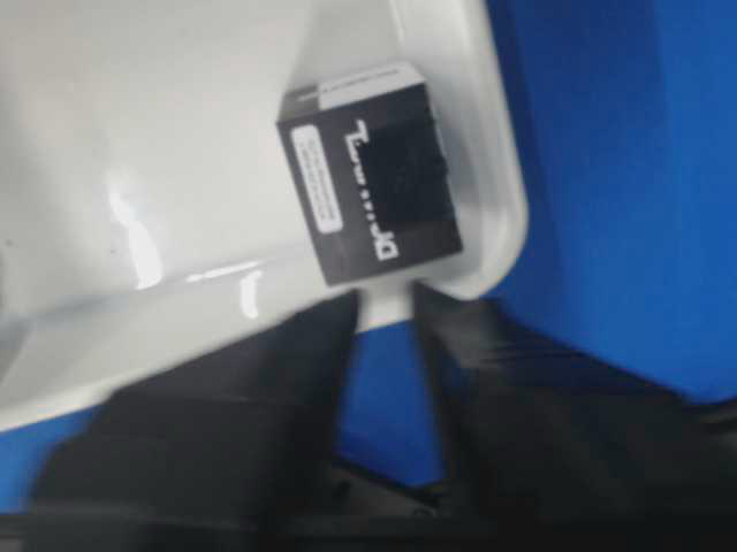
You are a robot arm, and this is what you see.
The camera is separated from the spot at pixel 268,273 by 0.296 m.
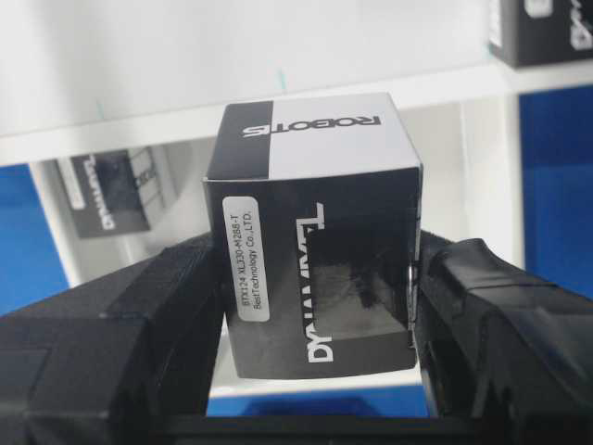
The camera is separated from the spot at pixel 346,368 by 0.153 m.
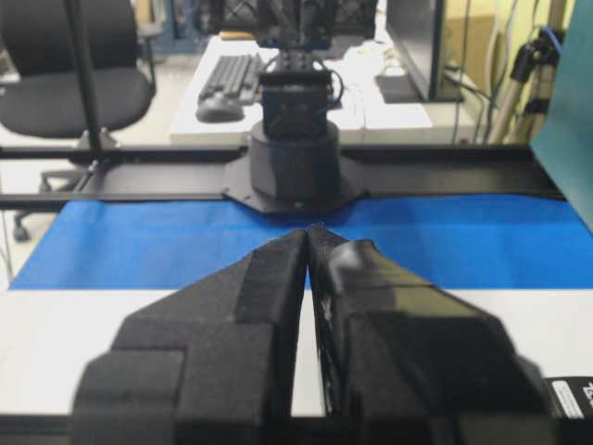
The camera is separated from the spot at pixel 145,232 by 0.728 m.
